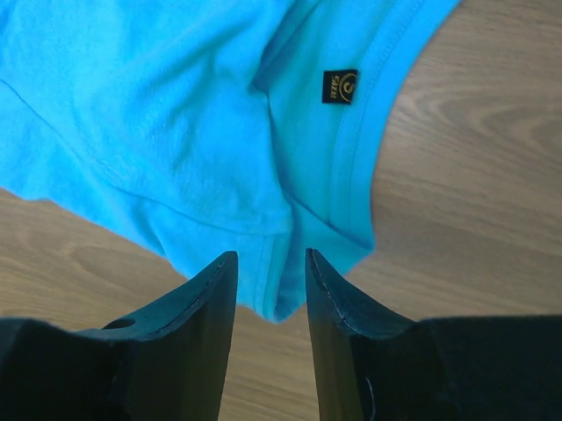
fingertips to the small dark label along approach axis:
0.072 m
the cloth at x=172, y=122 side relative to gripper (left/right):
left
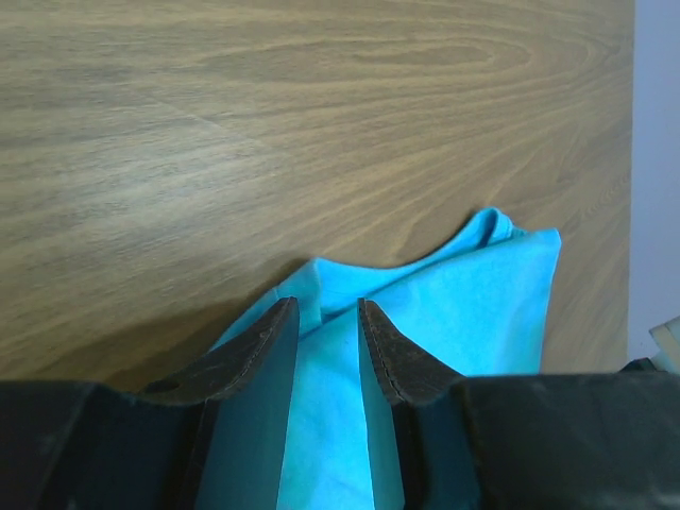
fingertips to the cloth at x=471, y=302 along approach axis:
0.047 m
the cloth side relative to gripper (left/right):
right
